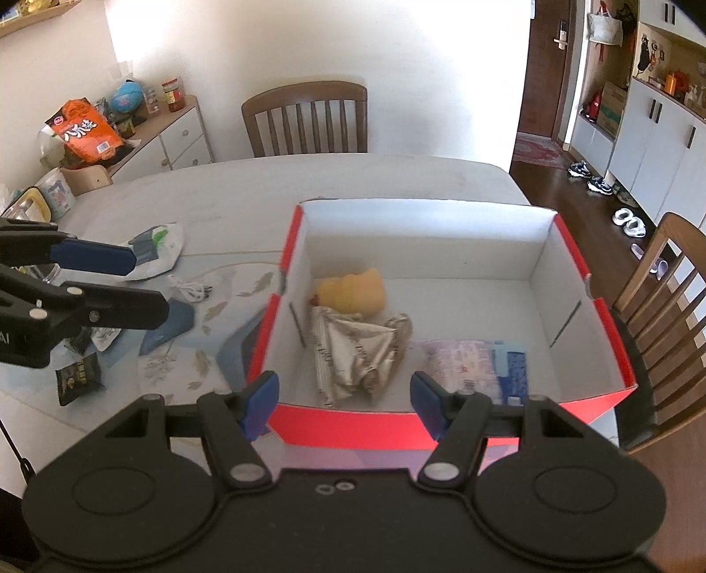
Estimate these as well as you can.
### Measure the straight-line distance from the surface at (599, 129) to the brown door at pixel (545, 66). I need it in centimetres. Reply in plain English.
My estimate is 72.5 cm.

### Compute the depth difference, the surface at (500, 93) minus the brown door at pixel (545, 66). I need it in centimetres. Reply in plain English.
My estimate is -89.4 cm.

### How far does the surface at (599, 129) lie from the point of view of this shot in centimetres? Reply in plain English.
It's roughly 167.6 cm from the lens.

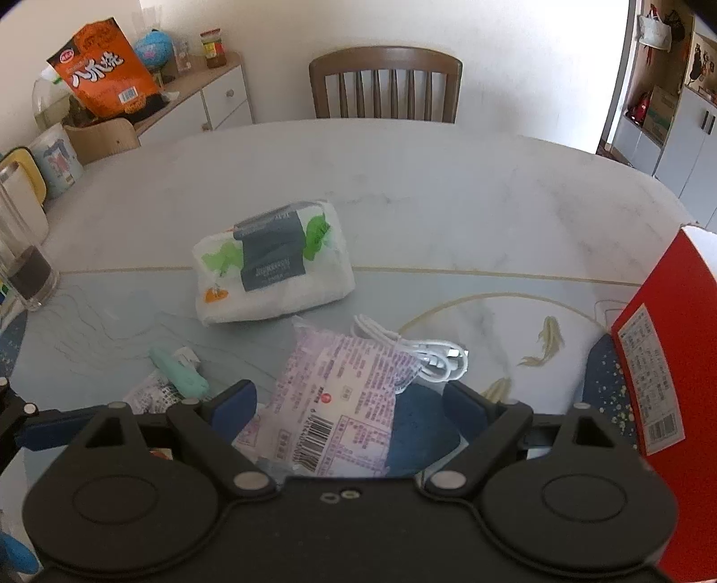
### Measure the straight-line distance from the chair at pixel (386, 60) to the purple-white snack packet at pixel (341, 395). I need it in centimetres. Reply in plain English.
My estimate is 96.5 cm.

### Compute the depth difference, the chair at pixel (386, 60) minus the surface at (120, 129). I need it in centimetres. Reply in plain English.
My estimate is 31.6 cm.

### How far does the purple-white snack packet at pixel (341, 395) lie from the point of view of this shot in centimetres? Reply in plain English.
It's roughly 15.2 cm from the lens.

